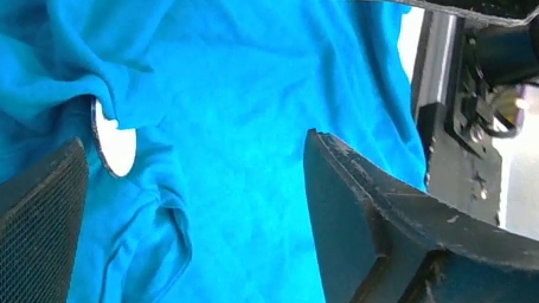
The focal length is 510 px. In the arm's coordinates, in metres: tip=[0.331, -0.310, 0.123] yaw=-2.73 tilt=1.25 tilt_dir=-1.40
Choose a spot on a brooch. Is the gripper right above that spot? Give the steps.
Brooch: at (114, 147)
Spot straight below the gripper: (104, 171)
Offset right in the image ≈ 0.005 m
Offset up in the image ≈ 0.011 m
Image right, in the arm's axes = (cos(yaw), sin(yaw)) = (cos(-2.73), sin(-2.73)) = (-0.916, -0.400)
Image up, in the arm's axes = (-sin(yaw), cos(yaw)) = (0.400, -0.916)
Move = offset right × image right + offset up × image up = 0.005 × (-0.916, -0.400) + 0.011 × (0.400, -0.916) = (0.000, -0.012) m
New position = tip + move = (0.331, -0.310) + (0.000, -0.012) = (0.331, -0.322) m
Distance to move = √(0.000² + (-0.012)²) = 0.012 m
Lined up (within 0.02 m)? 0.012 < 0.02, so yes
